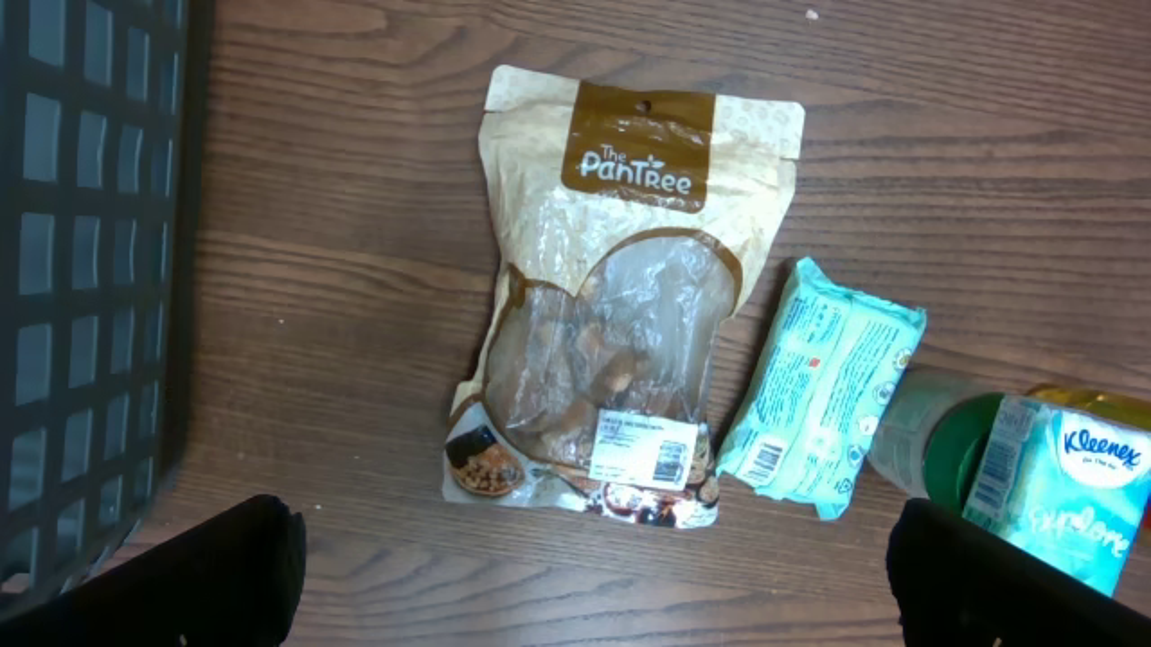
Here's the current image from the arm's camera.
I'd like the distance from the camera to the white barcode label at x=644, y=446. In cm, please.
28.6cm.
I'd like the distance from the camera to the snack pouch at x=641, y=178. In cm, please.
27.7cm.
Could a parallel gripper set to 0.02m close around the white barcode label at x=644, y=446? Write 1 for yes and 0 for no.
0
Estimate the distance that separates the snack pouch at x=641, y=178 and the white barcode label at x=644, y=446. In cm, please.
12.9cm.
